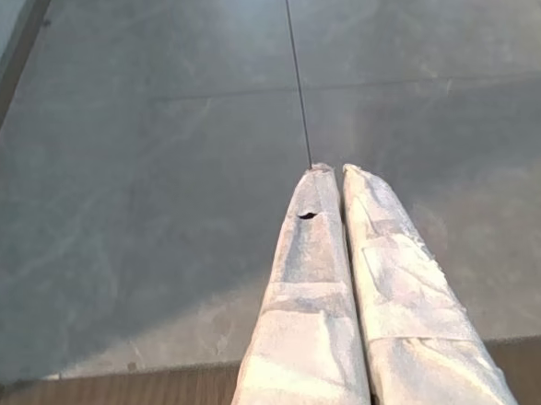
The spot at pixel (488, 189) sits 1.021 meters from the camera.
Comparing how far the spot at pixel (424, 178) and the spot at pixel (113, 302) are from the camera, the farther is the spot at pixel (424, 178).
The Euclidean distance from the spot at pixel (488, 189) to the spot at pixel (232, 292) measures 0.472 meters.
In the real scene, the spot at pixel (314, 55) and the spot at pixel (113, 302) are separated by 0.709 meters, point to point.
